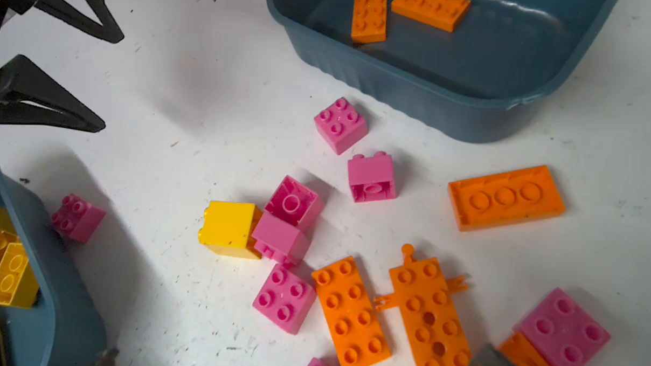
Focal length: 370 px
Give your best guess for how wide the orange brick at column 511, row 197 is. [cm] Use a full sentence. The physical width of the orange brick at column 511, row 197 comes out to 3.3 centimeters.
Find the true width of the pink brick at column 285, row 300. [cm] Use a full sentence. The width of the pink brick at column 285, row 300 is 3.5 centimeters.
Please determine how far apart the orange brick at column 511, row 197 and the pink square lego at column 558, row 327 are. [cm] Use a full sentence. The 3D distance between the orange brick at column 511, row 197 and the pink square lego at column 558, row 327 comes to 7.6 centimeters.
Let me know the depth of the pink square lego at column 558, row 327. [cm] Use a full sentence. The depth at the pink square lego at column 558, row 327 is 20.0 centimeters.
